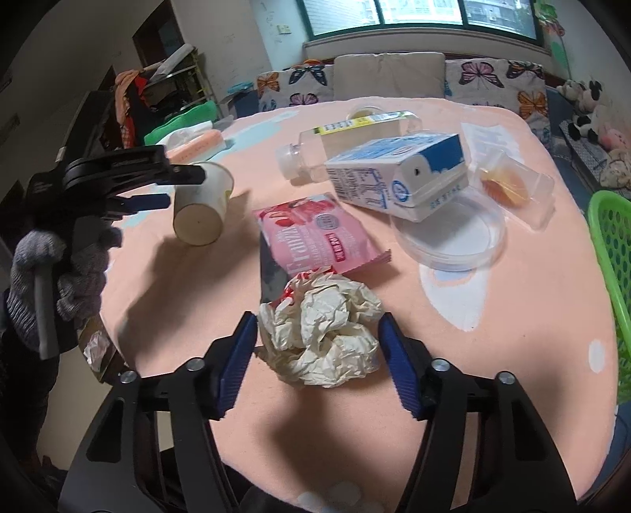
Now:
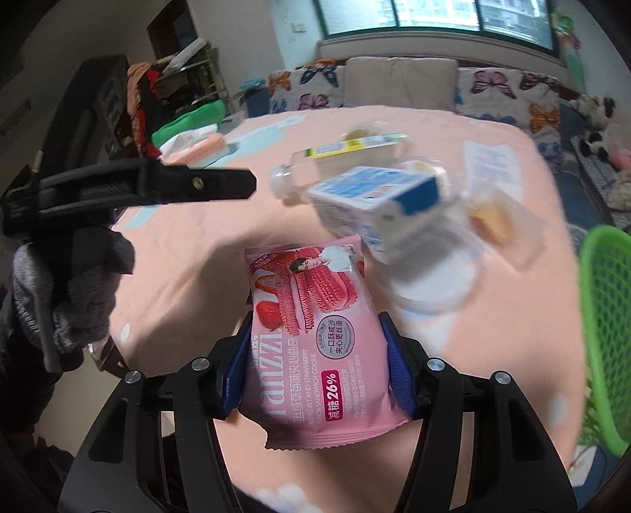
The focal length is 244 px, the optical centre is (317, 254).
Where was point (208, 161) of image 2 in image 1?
[205, 157]
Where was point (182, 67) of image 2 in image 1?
[170, 74]
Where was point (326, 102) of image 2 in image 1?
[316, 100]
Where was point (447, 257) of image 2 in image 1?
[469, 220]
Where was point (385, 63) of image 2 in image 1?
[372, 59]
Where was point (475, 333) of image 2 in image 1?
[510, 287]
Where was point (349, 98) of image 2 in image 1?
[338, 95]
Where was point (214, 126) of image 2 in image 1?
[208, 123]
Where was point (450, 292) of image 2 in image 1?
[478, 251]
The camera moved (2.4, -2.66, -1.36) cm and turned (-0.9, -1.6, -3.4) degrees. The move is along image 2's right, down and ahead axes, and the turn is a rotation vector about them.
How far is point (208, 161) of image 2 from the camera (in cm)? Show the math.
In image 1: (205, 157)
Lens distortion: too large to triangulate
Depth ≈ 49.3 cm
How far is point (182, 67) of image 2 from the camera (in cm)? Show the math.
In image 1: (170, 74)
Lens distortion: too large to triangulate
Depth ≈ 122.1 cm
